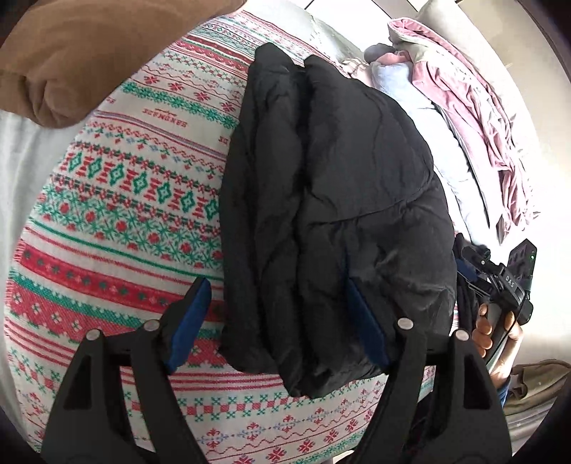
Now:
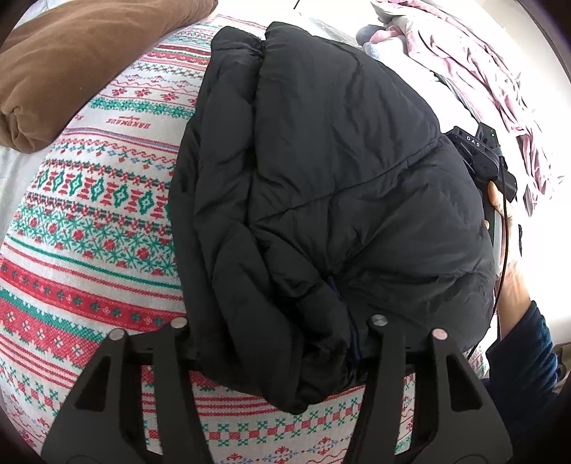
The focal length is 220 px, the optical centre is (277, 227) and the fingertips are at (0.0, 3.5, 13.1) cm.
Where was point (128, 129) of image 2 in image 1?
[166, 125]
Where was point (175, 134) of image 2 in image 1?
[211, 138]
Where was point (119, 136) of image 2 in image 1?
[158, 131]
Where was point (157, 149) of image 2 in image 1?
[196, 150]
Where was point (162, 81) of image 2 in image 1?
[194, 78]
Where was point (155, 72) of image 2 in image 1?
[186, 66]
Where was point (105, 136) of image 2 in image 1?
[144, 128]
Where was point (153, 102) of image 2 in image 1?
[187, 99]
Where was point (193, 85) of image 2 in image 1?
[223, 88]
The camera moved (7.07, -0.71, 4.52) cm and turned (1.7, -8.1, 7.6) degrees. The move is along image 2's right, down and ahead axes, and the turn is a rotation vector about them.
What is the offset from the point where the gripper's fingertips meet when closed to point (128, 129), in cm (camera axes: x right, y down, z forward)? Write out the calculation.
In image 1: (166, 125)
Lens distortion: too large to triangulate
Depth ~ 13.5 cm
Right of the camera ~ -12.1 cm
Down from the camera ~ -7.9 cm
Offset = (right, down, depth) - fingertips = (-12.1, -7.9, 13.5) - (0.0, 3.5, 13.1) = (-12.1, -11.4, 0.4) cm
Between the fingers? no
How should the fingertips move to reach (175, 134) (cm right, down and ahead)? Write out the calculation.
In image 1: (211, 138)
Lens distortion: too large to triangulate
Depth ~ 15.2 cm
Right of the camera ~ -8.2 cm
Down from the camera ~ -7.5 cm
Offset = (right, down, depth) - fingertips = (-8.2, -7.5, 15.2) - (0.0, 3.5, 13.1) = (-8.2, -11.0, 2.1) cm
Between the fingers? no
